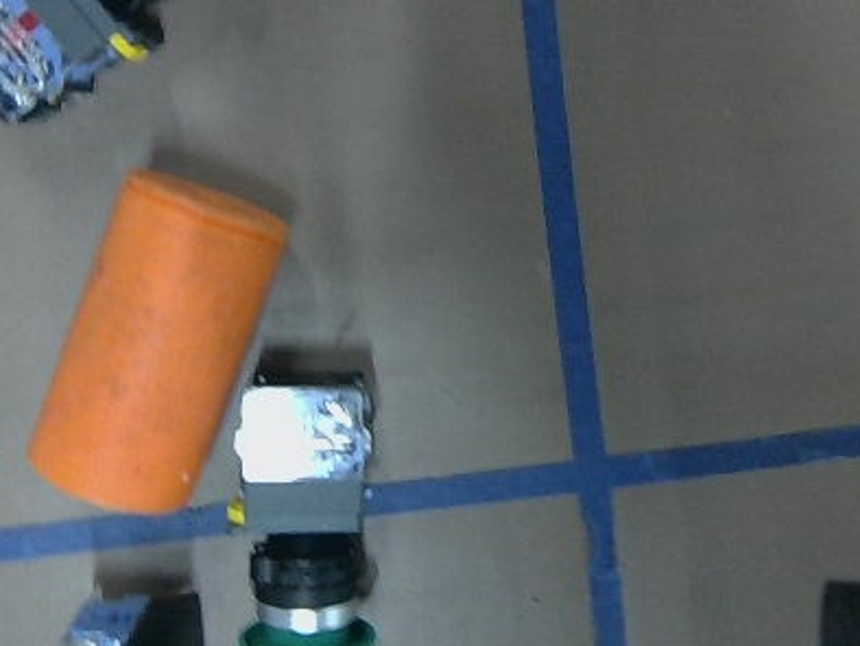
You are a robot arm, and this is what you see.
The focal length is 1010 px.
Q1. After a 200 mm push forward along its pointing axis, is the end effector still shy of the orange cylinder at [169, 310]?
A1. No.

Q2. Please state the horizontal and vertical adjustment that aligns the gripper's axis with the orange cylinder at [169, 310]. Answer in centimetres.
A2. Left 7.8 cm, up 3.1 cm.

